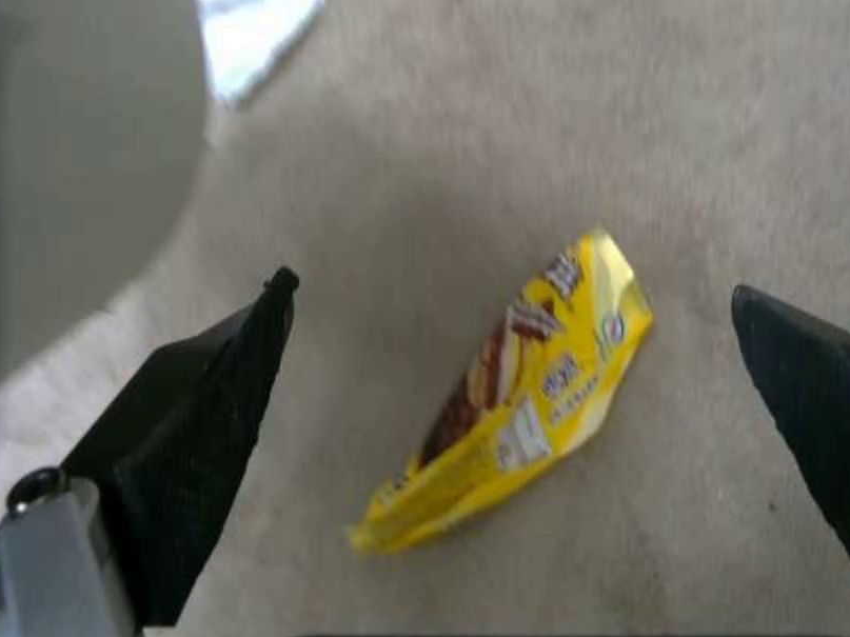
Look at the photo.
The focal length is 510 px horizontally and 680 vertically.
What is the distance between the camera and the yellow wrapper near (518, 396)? Around 27.3 centimetres.
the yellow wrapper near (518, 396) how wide Around 6.6 centimetres.
